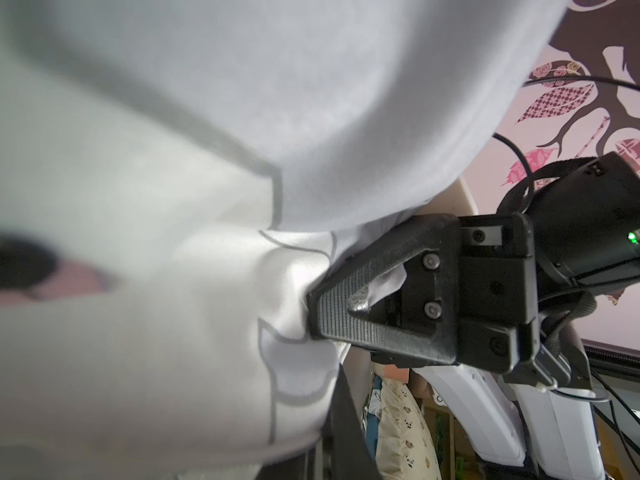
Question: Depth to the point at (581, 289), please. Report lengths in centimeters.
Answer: About 16.5 cm.

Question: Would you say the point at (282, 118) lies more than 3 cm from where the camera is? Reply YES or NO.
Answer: YES

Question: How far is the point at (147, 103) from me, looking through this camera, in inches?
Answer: Its depth is about 1.6 in.

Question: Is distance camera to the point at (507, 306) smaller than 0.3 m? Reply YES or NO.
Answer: YES

